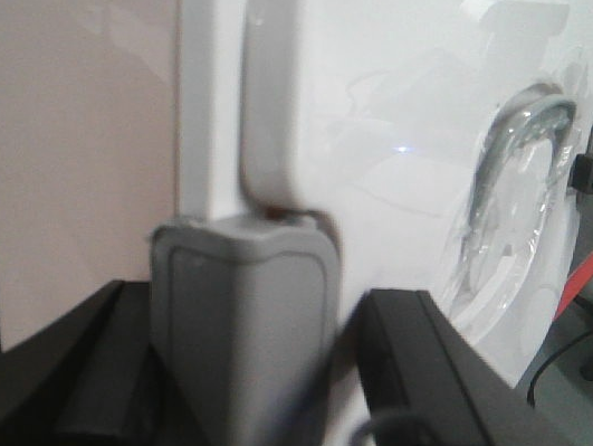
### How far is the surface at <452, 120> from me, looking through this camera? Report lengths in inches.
~5.4 in

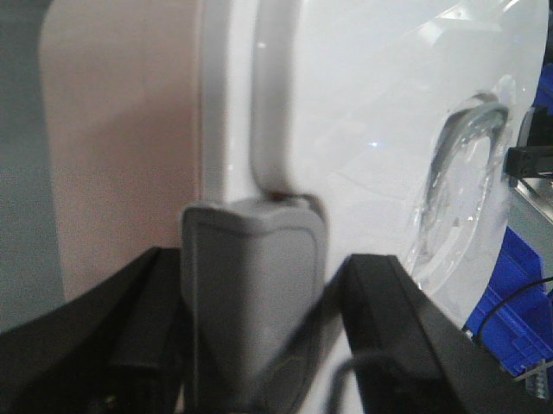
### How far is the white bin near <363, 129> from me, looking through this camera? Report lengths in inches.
~4.6 in

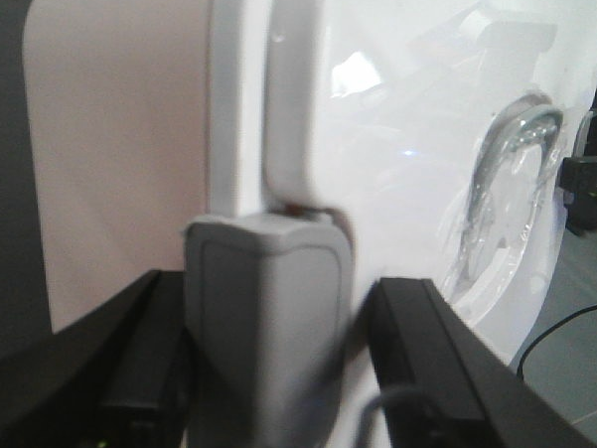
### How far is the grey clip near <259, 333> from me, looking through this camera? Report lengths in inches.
~3.5 in

